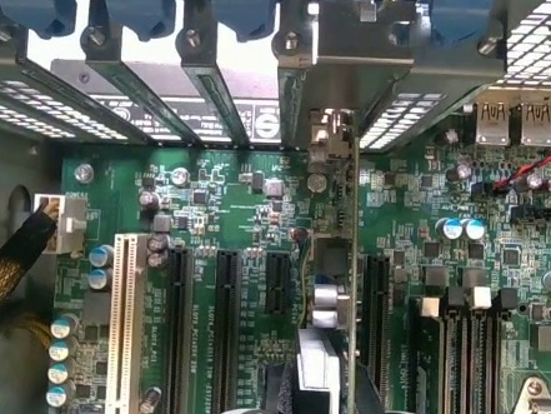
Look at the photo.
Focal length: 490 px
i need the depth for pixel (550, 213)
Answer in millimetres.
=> The camera sees pixel (550, 213) at a depth of 200 mm.
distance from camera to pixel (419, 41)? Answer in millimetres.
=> The depth at pixel (419, 41) is 100 mm.
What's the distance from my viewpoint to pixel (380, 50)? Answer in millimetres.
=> In this image, the depth of pixel (380, 50) is roughly 100 mm.
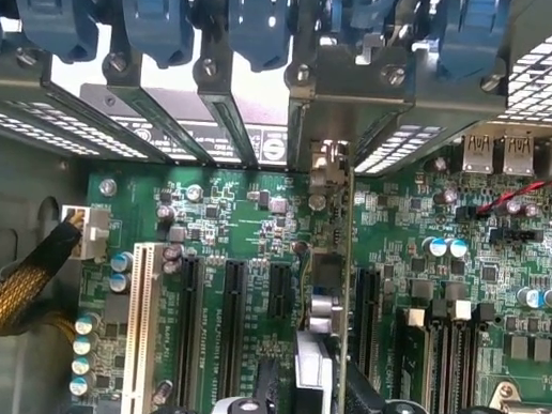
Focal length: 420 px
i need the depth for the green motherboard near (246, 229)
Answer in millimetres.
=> The camera sees the green motherboard near (246, 229) at a depth of 201 mm.
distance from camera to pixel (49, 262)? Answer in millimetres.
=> The depth at pixel (49, 262) is 140 mm.
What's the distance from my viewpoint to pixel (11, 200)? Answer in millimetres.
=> In this image, the depth of pixel (11, 200) is roughly 160 mm.
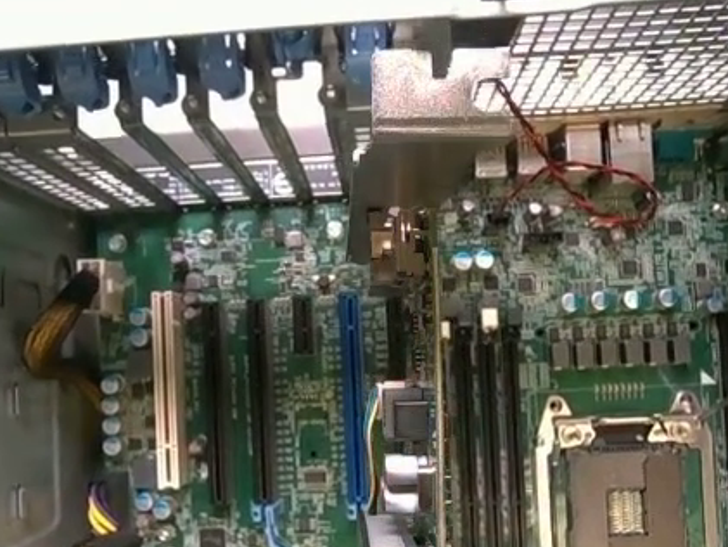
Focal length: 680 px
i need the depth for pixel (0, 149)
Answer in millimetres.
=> The camera sees pixel (0, 149) at a depth of 215 mm.
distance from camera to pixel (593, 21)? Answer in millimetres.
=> The depth at pixel (593, 21) is 179 mm.
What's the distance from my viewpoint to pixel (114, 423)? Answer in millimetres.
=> In this image, the depth of pixel (114, 423) is roughly 293 mm.
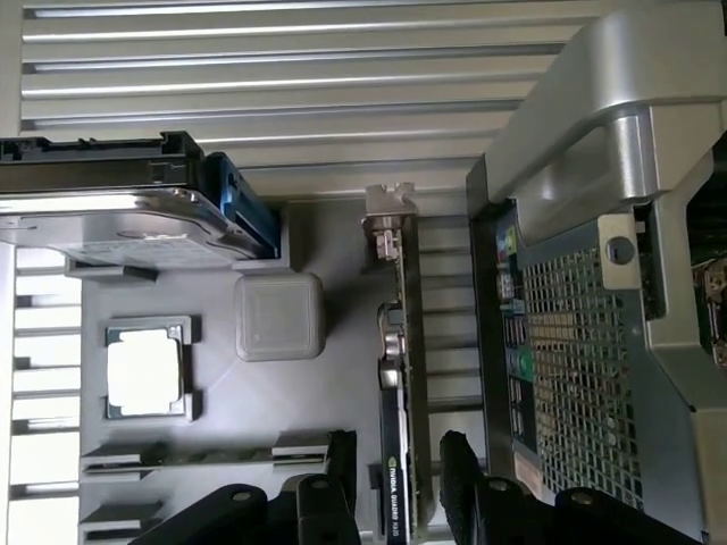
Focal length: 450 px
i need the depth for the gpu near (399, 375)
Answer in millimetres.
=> The camera sees the gpu near (399, 375) at a depth of 210 mm.
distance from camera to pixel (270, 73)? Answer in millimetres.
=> The depth at pixel (270, 73) is 308 mm.
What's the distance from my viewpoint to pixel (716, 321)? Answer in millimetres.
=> In this image, the depth of pixel (716, 321) is roughly 271 mm.
